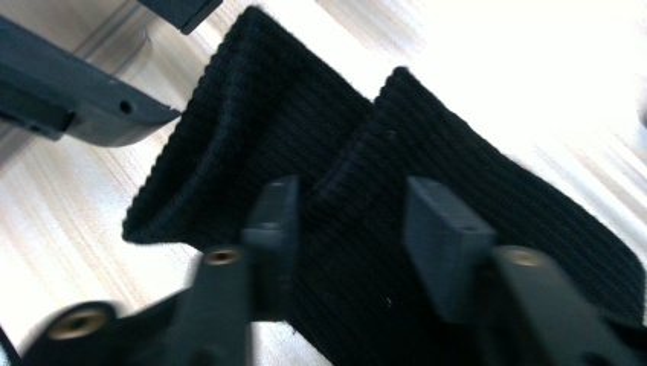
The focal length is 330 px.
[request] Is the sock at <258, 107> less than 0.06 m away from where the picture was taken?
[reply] no
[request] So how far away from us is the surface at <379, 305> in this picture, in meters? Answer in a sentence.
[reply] I'd say 0.094 m.
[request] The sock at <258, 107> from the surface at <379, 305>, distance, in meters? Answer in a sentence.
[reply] They're about 0.066 m apart.
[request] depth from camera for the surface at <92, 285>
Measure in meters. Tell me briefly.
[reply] Depth: 0.132 m.
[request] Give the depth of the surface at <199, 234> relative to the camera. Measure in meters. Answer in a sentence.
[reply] It's roughly 0.103 m from the lens.
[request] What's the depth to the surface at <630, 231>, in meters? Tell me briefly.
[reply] 0.114 m or so.
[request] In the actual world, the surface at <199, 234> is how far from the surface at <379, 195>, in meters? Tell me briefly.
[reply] roughly 0.056 m
